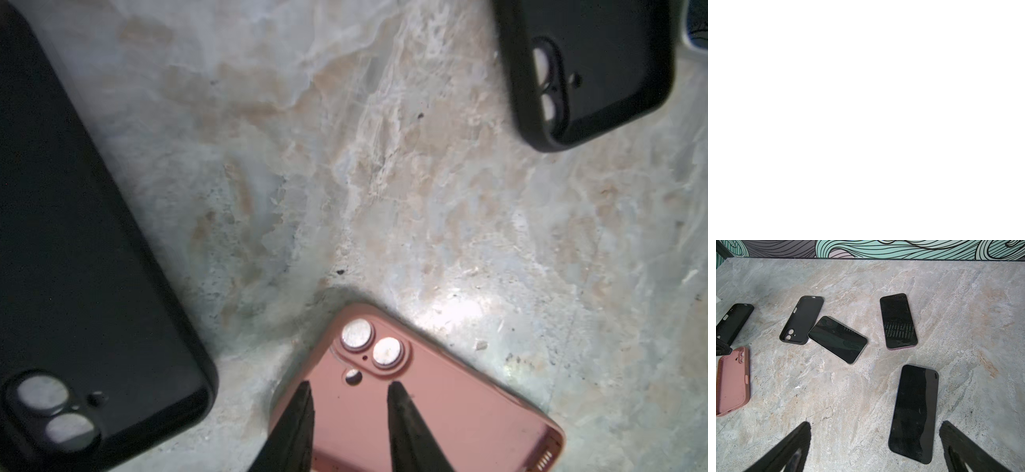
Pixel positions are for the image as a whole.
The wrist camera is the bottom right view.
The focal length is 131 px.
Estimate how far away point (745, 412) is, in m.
0.280
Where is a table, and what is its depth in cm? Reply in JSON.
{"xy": [864, 290], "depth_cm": 38.4}
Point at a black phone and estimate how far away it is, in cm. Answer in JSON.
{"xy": [914, 412], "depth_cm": 23.2}
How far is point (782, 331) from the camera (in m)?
0.348
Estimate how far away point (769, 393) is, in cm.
29.0
